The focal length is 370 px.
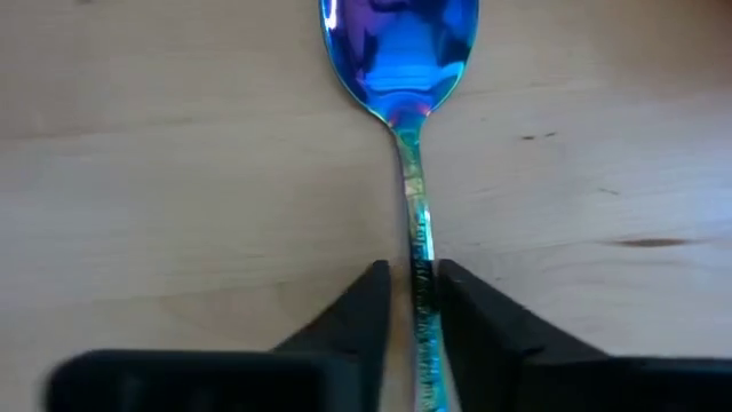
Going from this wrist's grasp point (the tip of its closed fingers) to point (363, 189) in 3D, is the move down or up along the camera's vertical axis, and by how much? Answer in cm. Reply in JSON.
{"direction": "up", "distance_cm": 2.5}

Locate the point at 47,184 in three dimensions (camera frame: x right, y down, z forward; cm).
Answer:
(-8.8, -0.7, 10.0)

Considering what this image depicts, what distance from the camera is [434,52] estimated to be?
102mm

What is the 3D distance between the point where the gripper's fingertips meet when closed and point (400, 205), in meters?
0.020

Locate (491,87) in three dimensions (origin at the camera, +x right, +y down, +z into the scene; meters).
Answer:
(0.037, -0.037, 0.112)

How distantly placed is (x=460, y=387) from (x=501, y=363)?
0.84 inches

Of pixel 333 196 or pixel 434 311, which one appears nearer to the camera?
pixel 434 311

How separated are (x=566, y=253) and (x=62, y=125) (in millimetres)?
151

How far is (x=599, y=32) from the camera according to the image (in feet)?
0.377

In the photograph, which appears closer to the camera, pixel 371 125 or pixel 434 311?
pixel 434 311

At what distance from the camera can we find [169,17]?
0.337ft

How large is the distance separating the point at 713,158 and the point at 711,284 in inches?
1.62

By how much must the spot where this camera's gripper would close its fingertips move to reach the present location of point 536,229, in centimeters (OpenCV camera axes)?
(4.2, -1.3, 0.4)

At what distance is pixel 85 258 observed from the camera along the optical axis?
101mm

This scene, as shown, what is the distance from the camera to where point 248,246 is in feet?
0.346

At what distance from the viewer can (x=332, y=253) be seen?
108mm

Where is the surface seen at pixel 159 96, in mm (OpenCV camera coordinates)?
(-59, -32, 103)

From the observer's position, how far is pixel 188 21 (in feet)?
0.338

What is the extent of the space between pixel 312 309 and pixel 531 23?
0.109m

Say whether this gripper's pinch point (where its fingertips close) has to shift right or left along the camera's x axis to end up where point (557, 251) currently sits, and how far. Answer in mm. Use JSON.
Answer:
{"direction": "right", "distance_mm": 48}

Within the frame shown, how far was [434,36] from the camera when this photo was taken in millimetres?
102

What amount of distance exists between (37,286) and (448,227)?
0.381 feet

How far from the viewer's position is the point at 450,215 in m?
0.111
